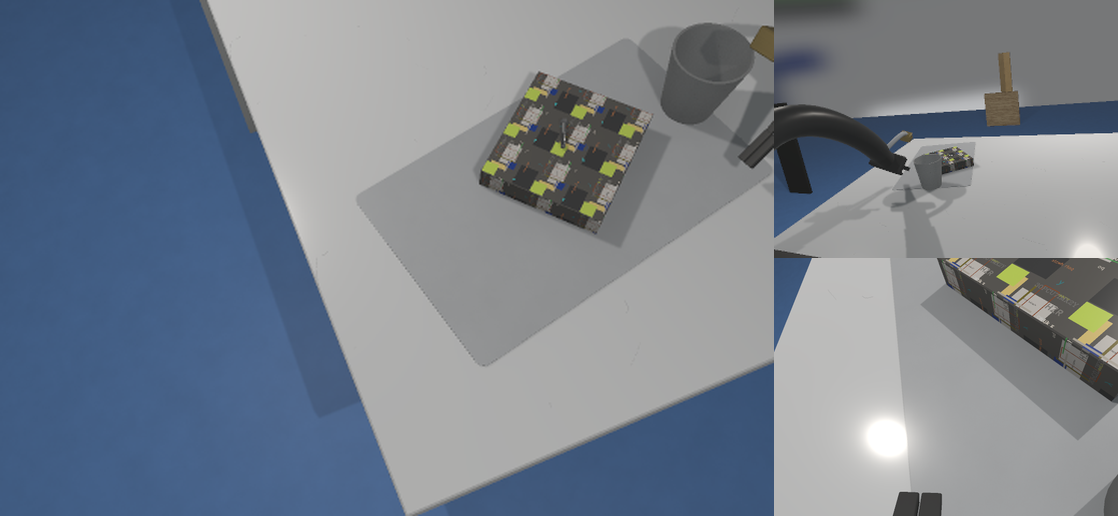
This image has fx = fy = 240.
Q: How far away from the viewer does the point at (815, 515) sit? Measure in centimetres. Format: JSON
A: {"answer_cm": 16.5}
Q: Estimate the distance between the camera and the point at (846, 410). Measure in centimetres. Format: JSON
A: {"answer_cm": 19.6}
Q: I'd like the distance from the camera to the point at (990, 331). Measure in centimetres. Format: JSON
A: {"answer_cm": 18.5}
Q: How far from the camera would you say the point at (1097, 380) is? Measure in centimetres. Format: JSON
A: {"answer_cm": 13.6}
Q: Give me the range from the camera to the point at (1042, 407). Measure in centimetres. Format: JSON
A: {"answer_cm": 14.9}
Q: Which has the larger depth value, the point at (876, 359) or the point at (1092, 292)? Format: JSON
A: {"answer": "point at (876, 359)"}
